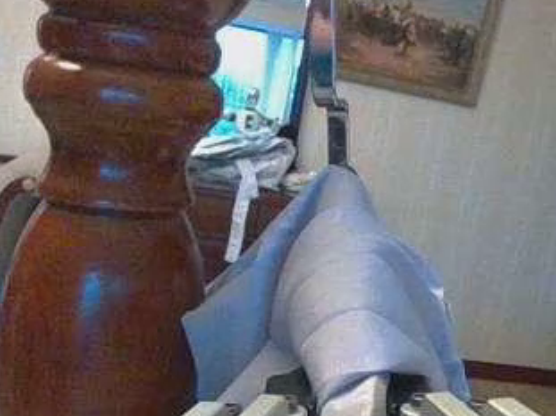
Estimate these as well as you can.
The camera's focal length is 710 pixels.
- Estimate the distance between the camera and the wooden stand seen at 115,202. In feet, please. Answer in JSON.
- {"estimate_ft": 0.9}
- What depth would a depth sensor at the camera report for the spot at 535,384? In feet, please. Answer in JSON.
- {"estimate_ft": 12.3}
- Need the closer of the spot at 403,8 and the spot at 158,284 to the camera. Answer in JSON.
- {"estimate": "spot at 158,284"}
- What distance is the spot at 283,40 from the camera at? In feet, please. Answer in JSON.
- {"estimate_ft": 10.7}
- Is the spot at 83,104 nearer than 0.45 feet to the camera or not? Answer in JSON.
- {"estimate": false}
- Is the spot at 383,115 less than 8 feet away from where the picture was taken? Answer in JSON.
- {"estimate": false}
